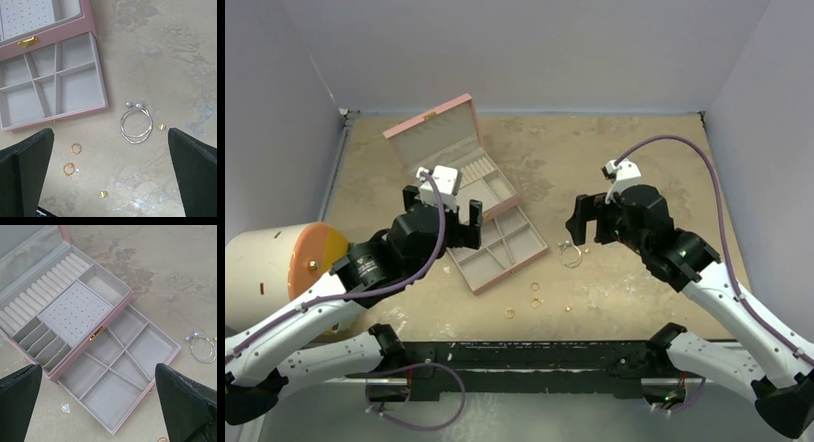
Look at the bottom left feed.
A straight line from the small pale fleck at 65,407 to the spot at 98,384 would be 3.0in long.
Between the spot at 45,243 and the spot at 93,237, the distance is 7.4in.
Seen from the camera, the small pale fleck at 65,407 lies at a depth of 14.8in.
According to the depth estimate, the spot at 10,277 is 14.3in from the camera.
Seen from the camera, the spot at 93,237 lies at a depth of 20.9in.
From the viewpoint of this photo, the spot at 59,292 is 14.8in away.
